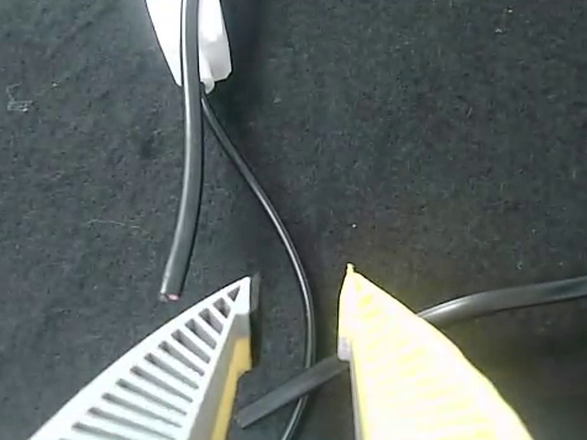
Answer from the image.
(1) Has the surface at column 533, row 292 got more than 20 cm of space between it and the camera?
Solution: No.
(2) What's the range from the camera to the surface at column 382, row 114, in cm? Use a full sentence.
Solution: Looking through the camera, the surface at column 382, row 114 is about 16.4 cm away.
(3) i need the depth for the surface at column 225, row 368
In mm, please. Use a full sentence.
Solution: Along the camera's viewing axis, the surface at column 225, row 368 is 104 mm out.
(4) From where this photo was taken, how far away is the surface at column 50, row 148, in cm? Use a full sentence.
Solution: Along the camera's viewing axis, the surface at column 50, row 148 is 17.3 cm out.
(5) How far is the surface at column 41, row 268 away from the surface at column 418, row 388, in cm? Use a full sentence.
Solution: The straight-line distance between the surface at column 41, row 268 and the surface at column 418, row 388 is 11.8 cm.
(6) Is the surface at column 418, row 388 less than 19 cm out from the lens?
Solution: Yes.
